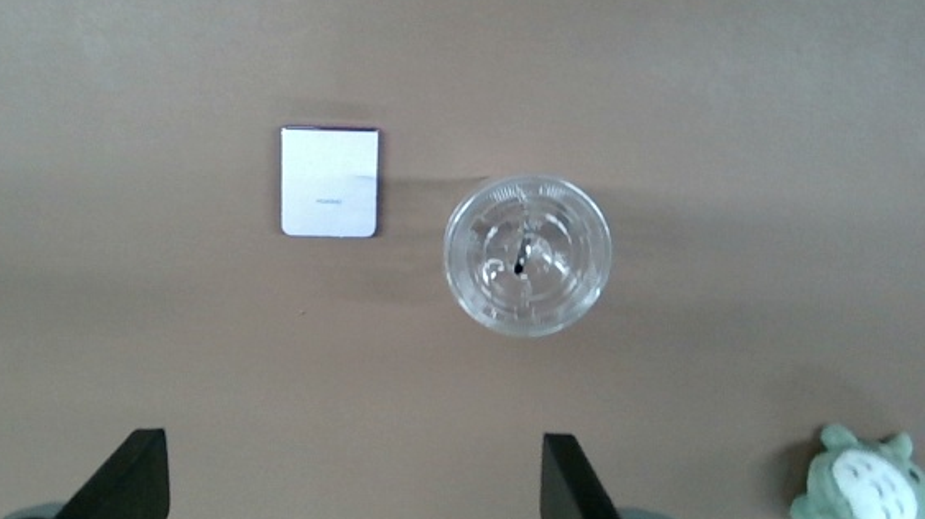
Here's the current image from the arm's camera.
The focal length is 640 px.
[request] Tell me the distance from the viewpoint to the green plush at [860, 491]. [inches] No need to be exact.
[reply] 20in
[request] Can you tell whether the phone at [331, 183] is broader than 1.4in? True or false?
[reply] true
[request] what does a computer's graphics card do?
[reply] it processes and renders the images shown on the screen.
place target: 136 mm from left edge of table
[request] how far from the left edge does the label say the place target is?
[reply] 136 mm
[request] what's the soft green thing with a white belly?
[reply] a plush toy
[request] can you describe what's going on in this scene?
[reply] a gripper's two dark fingers reach in from the bottom edge over a plain brown surface. a flat, silvery folded phone and a clear round plastic cup or lid sit on the surface. a pale green plush toy is partly visible in the bottom right corner.
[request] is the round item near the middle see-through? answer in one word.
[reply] yes
